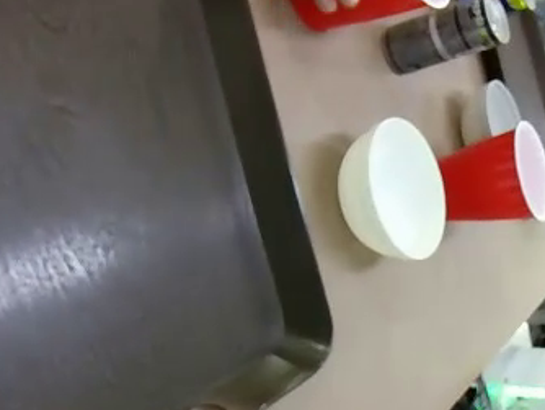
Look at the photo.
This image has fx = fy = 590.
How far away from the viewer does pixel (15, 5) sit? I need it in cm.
About 28.3 cm.

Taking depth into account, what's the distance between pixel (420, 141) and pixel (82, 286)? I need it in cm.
Estimated: 29.8 cm.

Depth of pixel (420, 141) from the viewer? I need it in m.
It's 0.473 m away.

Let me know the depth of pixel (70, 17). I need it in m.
Depth: 0.310 m.

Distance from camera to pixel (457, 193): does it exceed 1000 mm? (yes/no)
No

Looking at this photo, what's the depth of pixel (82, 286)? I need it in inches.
That's 11.6 in.

